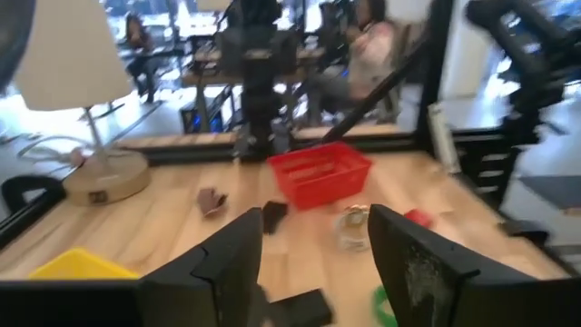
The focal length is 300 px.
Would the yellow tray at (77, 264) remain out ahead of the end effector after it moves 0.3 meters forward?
Nope.
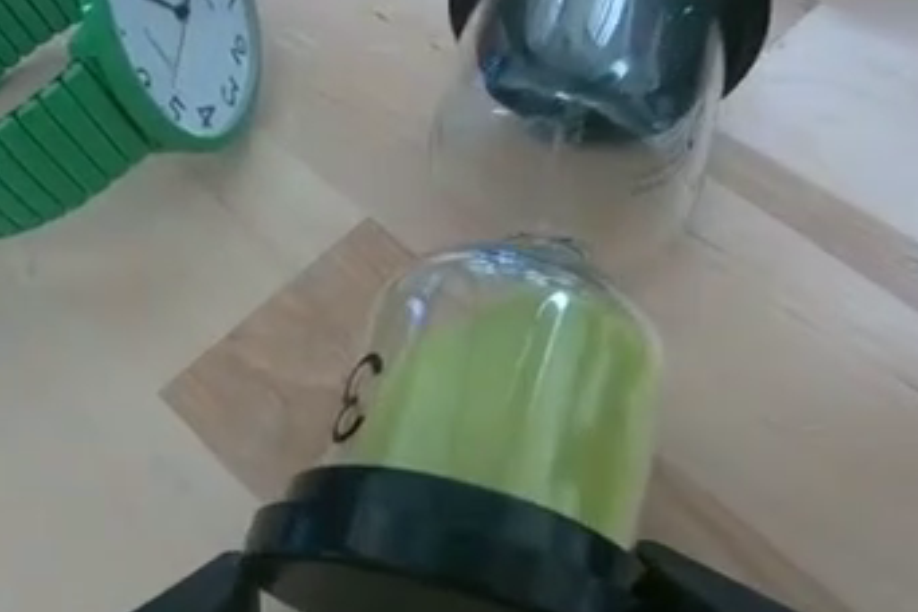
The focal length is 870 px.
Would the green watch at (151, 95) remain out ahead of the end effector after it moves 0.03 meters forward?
Yep.
